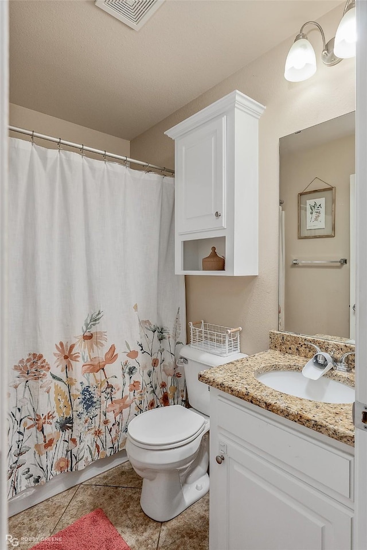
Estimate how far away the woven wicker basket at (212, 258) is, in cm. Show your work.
Edges: (213, 246), (213, 271)
Physical size ~ 13.9 cm
Size in pixels = 271 - 246 = 25 px
Focal length ~ 300 px
Distance = focal length * physical size / size in pixels = 300 * 13.9 / 25 = 166.8 cm
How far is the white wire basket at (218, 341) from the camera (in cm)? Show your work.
Edges: (189, 334), (239, 343)
Physical size ~ 32.3 cm
Size in pixels = sqrt((239 - 189)**2 + (343 - 334)**2) = 51 px
Distance = focal length * physical size / size in pixels = 300 * 32.3 / 51 = 190.0 cm
